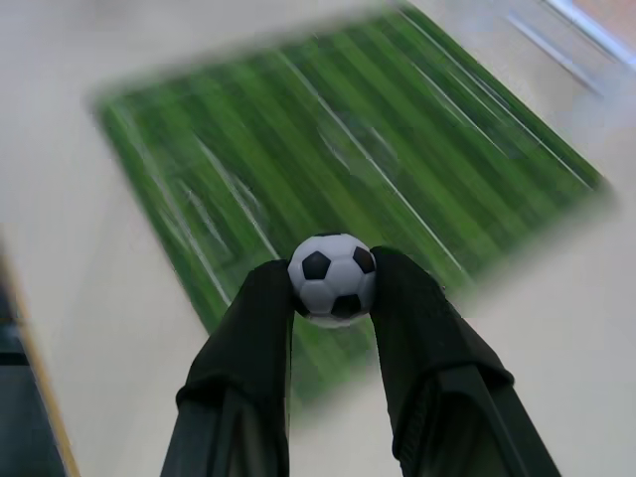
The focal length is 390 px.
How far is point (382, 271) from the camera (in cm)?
8.7
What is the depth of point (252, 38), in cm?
26.0
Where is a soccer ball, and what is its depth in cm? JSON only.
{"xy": [334, 279], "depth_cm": 8.7}
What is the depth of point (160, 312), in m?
0.169
